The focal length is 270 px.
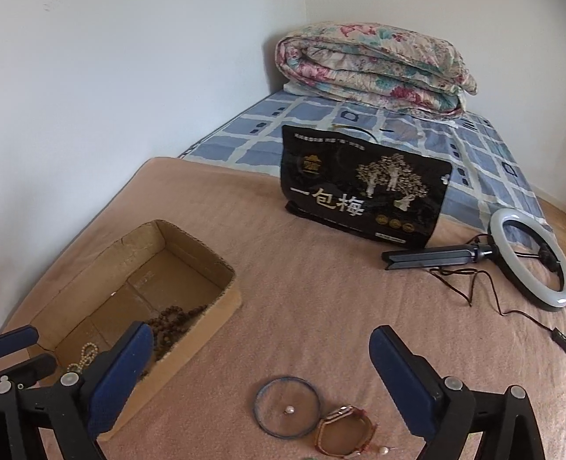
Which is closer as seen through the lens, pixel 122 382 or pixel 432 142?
pixel 122 382

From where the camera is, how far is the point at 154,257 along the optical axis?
0.365 meters

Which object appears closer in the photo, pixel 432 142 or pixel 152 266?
pixel 152 266

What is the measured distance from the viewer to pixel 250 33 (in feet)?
2.459

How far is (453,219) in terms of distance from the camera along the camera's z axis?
451mm

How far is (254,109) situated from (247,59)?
188 millimetres

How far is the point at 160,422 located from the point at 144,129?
56.2cm

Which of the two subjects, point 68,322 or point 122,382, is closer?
point 122,382

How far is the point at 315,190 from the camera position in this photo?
384mm

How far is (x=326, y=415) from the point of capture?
0.698 ft

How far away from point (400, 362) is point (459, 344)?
28.5 cm

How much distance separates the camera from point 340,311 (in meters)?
0.315

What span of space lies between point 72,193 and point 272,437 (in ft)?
1.672

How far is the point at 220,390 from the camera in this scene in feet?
0.802

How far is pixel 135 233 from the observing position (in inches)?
13.02

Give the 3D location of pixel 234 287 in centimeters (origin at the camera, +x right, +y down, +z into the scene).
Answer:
(-5.1, 6.2, 28.2)

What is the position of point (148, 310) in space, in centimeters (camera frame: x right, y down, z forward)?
(-17.1, 10.2, 30.3)

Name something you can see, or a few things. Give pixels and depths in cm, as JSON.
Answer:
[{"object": "bed", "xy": [300, 292], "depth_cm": 33.5}]
